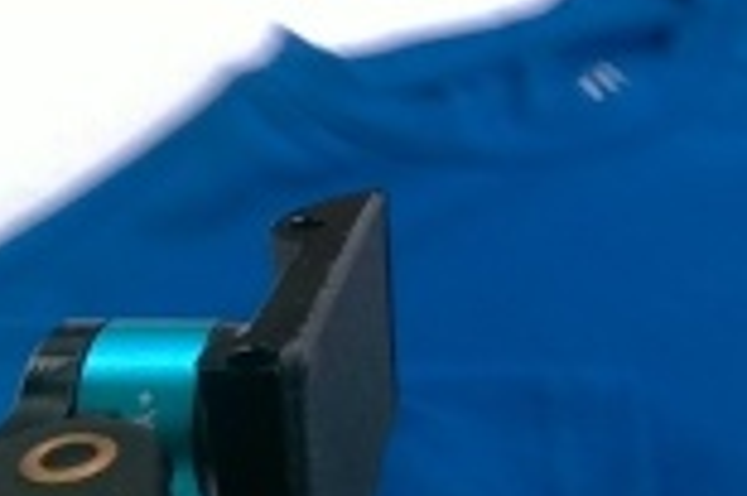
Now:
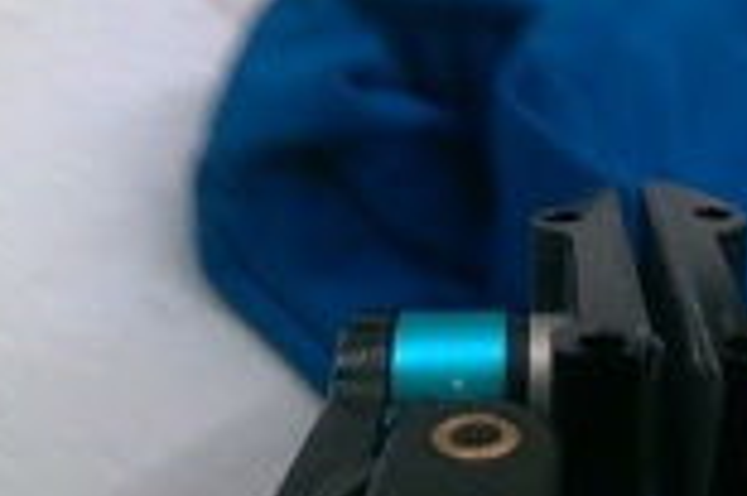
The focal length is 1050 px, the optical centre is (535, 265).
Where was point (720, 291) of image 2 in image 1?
on the gripper
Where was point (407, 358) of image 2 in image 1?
on the gripper
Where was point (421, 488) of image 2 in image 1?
on the gripper
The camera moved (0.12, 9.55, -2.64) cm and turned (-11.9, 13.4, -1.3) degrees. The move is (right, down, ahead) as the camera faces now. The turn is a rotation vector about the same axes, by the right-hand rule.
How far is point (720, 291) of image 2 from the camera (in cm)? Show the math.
Match in image 1: it moves with the camera, so can't triangulate
Depth ≈ 9.2 cm
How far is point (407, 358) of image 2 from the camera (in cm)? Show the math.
Match in image 1: it moves with the camera, so can't triangulate
Depth ≈ 8.8 cm
